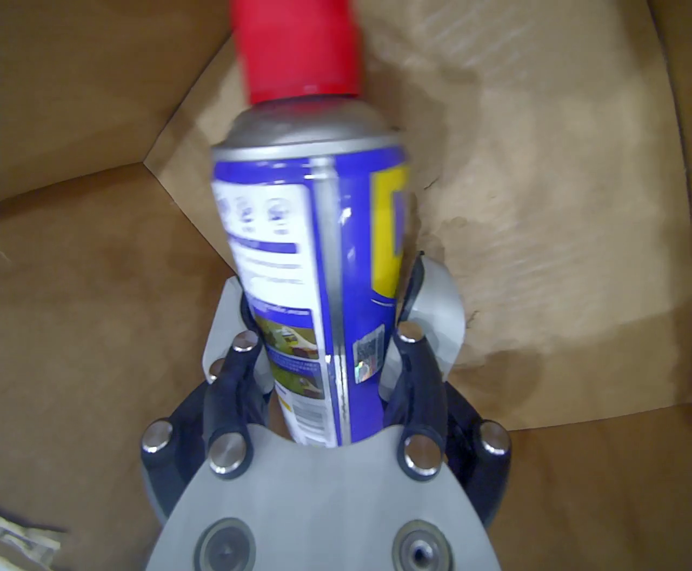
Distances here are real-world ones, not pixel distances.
### Compute the norm of the vector from the spot at pixel (x=274, y=92) to the spot at pixel (x=599, y=226). No need to be exact.
13 centimetres

### camera to the blue spray can at (x=319, y=227) distance pls
No need to be exact.
7 centimetres

### distance from camera to the spot at pixel (x=599, y=226)? No need to be exact.
10 centimetres

### Verify: the spot at pixel (x=309, y=293) has smaller depth from the camera than the spot at pixel (x=446, y=137). True or false?
true

### Tell me the distance from the camera to the spot at pixel (x=274, y=92). No need to be exact.
6 centimetres

### Between the blue spray can at (x=319, y=227) and the spot at pixel (x=359, y=25), how far is it? No need to be exact.
8 centimetres

### Let me know the depth of the spot at pixel (x=248, y=272). No need to be exact.
8 centimetres

### Now find how far the spot at pixel (x=309, y=293) is from the spot at pixel (x=248, y=272). No need to be exact.
2 centimetres

